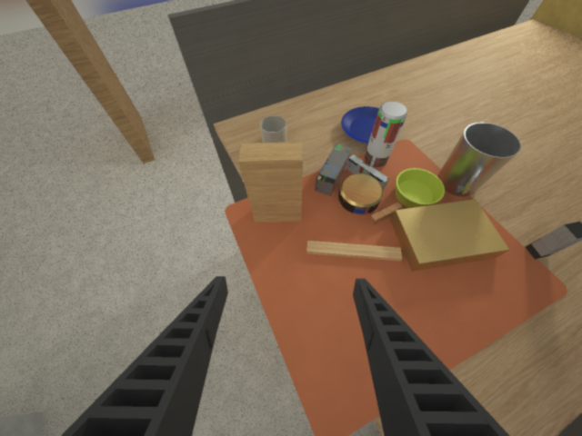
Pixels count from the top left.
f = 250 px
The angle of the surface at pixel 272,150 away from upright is 90°.
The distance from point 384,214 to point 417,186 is 12.3 centimetres.
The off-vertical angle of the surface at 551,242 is 0°.
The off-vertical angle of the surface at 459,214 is 90°.
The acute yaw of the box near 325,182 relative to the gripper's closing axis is 65°.
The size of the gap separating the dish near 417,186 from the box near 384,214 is 1.2 centimetres.
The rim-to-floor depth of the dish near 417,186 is 2.7 centimetres.
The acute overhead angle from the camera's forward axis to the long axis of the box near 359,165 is 41°.
